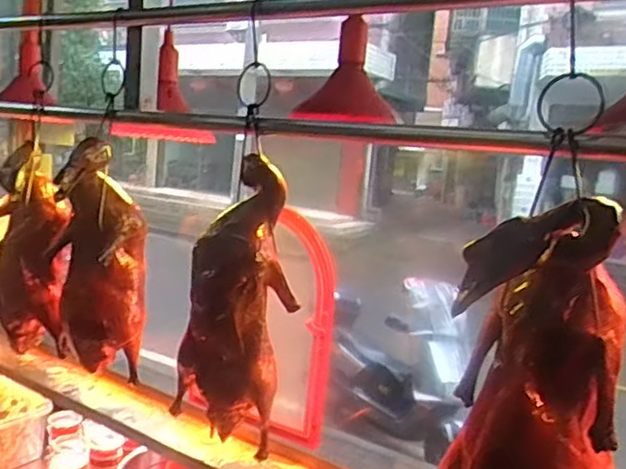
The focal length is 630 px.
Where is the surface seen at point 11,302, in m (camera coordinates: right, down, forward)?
(-0.520, 0.117, 1.089)

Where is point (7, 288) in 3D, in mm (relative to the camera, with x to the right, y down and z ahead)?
(-525, 93, 1083)

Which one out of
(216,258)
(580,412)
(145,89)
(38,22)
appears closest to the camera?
(580,412)

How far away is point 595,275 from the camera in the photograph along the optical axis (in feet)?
1.942

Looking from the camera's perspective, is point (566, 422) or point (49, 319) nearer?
point (566, 422)

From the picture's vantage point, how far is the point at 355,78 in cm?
87.0

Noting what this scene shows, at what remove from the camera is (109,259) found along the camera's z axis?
0.959 m

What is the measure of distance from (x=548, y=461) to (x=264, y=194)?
45.7cm

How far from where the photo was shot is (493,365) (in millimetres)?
658

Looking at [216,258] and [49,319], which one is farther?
[49,319]

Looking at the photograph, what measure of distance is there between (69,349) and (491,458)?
0.744 m

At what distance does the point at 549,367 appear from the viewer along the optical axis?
60.1 cm

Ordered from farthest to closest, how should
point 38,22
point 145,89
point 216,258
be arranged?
point 38,22, point 145,89, point 216,258

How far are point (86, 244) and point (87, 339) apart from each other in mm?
150

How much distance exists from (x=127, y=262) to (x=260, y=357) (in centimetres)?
30.3

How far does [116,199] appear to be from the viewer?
3.184 feet

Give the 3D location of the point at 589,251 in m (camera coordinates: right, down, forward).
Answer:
(0.253, 0.016, 0.580)

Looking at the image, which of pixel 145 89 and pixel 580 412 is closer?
pixel 580 412

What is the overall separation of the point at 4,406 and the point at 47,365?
0.301 meters

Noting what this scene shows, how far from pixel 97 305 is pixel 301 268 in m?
0.436

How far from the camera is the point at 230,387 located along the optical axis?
81.5cm

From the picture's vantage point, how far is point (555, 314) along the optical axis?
592 millimetres

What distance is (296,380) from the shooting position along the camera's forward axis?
1525mm
